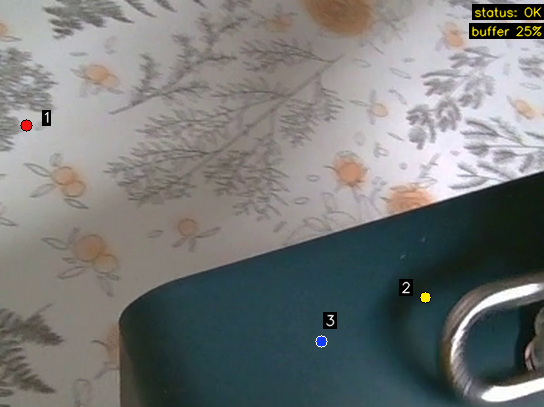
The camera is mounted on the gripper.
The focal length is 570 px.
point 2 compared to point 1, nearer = point 2
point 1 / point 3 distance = 8.0 in
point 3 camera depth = 4.3 in
